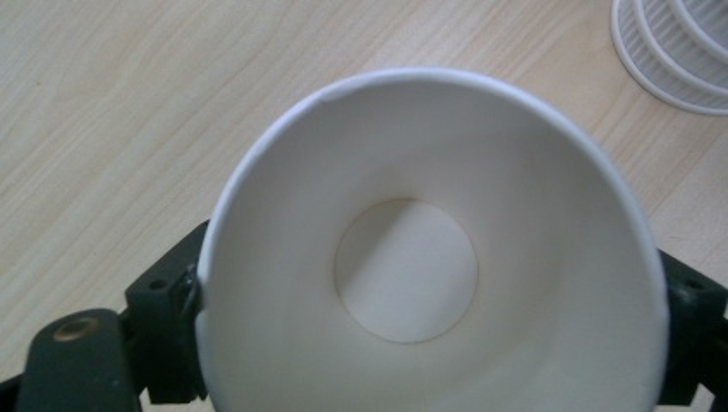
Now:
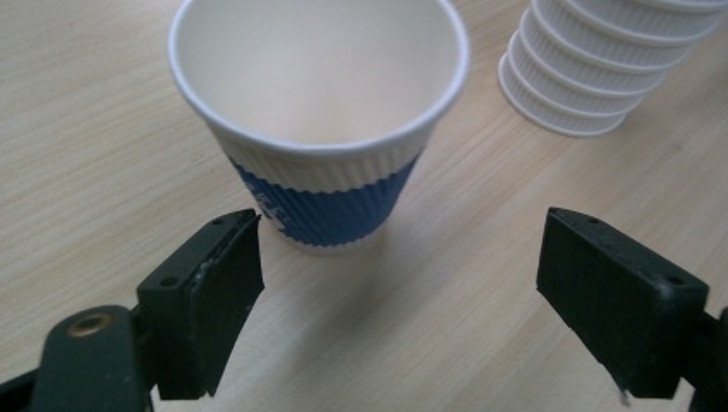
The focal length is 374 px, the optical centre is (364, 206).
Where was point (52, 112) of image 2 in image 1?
[76, 219]
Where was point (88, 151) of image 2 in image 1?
[133, 263]
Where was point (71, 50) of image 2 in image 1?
[57, 124]
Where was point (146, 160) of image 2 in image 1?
hidden
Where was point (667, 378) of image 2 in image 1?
on the gripper
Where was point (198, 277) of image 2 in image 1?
on the gripper
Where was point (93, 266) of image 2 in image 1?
hidden
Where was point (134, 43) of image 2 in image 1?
[122, 93]
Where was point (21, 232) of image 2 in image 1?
hidden
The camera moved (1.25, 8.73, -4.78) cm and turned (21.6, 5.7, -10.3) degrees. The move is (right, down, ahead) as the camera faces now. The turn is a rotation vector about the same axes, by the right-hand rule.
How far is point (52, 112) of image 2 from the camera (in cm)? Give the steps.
In image 1: (76, 219)
Lens distortion: small
Corrected for the turn = (76, 219) rotated by (-21.6, -5.7, 10.3) degrees = (-21, 310)
Disparity in y = 310 - 112 = 198 px
Pixels from centre = 310 - 206 = 104 px
Depth = (focal length · move down - pixels from centre · move ahead) / disparity = (374 · 8.73 - 104 · (-4.78)) / 198 = (3265.02 - (-497.12)) / 198 = 3762.14 / 198 = 19.0 cm
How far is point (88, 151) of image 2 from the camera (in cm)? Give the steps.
In image 1: (133, 263)
Lens distortion: small
Corrected for the turn = (133, 263) rotated by (-21.6, -5.7, 10.3) degrees = (22, 376)
Disparity in y = 376 - 151 = 225 px
Pixels from centre = 376 - 206 = 170 px
Depth = (focal length · move down - pixels from centre · move ahead) / disparity = (374 · 8.73 - 170 · (-4.78)) / 225 = (3265.02 - (-812.6)) / 225 = 4077.62 / 225 = 18.1 cm
